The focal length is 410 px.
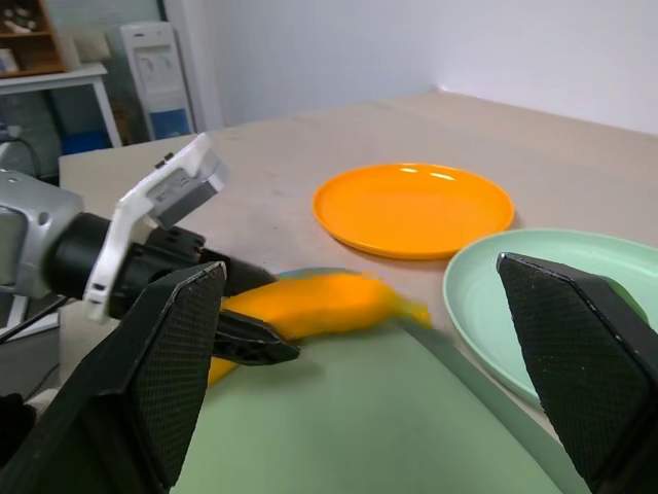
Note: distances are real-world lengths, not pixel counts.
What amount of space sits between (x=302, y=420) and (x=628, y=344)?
0.613ft

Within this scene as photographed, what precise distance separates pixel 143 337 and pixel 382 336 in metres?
0.22

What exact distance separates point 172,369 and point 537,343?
0.07 meters

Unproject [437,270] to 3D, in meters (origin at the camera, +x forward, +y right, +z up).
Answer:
(0.332, 0.094, -0.019)

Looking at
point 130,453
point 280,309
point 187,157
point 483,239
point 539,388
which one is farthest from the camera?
point 483,239

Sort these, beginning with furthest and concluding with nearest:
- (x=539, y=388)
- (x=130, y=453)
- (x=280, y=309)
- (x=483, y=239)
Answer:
(x=483, y=239), (x=280, y=309), (x=539, y=388), (x=130, y=453)

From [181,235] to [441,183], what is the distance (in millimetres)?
320

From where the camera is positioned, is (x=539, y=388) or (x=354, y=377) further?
(x=354, y=377)

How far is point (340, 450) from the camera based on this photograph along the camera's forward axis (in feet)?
0.67

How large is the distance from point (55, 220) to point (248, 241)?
0.611 feet

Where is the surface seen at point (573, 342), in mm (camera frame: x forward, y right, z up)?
(73, 45, -17)

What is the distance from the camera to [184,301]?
7.7 centimetres

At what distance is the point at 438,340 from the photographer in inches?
10.41

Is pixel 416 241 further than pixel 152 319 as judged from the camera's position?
Yes

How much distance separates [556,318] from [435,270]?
0.849 ft

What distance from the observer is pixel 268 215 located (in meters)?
0.43

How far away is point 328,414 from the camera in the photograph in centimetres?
22.3

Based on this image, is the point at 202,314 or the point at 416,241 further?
the point at 416,241

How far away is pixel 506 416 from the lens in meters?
0.22

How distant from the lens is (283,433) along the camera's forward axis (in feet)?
0.70

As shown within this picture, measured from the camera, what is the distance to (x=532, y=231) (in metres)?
0.34

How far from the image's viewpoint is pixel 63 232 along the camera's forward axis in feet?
0.73

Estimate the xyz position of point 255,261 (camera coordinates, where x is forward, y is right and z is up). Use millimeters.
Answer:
(356, -59, -13)
